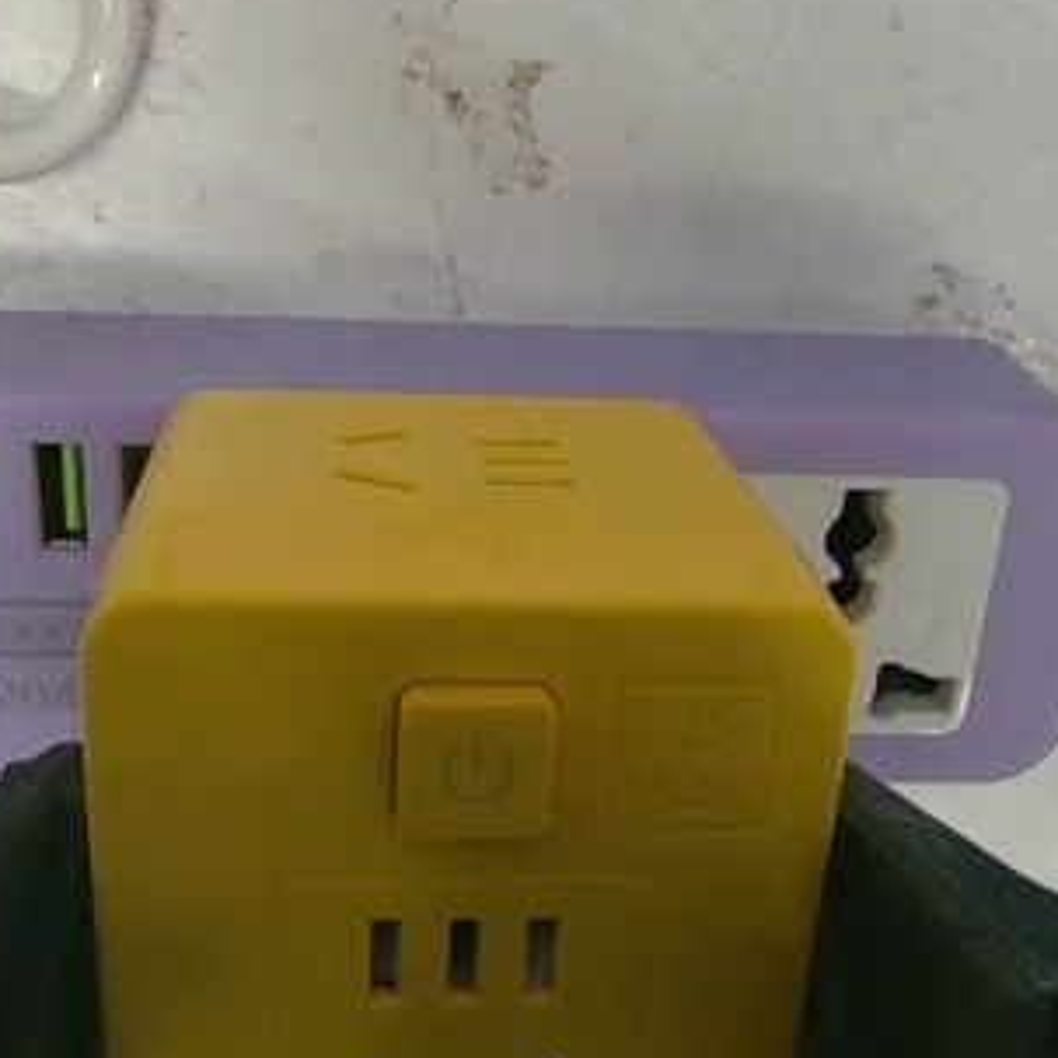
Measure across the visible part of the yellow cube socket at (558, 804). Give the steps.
Real size ~ 5.7 cm
Opposite edges: (89, 804), (832, 804)
Size in pixels = 832 - 89 = 743 px
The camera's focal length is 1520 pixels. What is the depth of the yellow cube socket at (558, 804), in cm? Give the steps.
Distance from the camera = focal length * real size / size in pixels = 1520 * 5.7 / 743 = 11.7 cm
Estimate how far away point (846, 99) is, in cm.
18.4
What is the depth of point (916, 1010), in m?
0.099
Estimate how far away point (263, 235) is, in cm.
18.7
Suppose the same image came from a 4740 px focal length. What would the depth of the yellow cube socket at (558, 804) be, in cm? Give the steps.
Distance from the camera = focal length * real size / size in pixels = 4740 * 5.7 / 743 = 36.4 cm
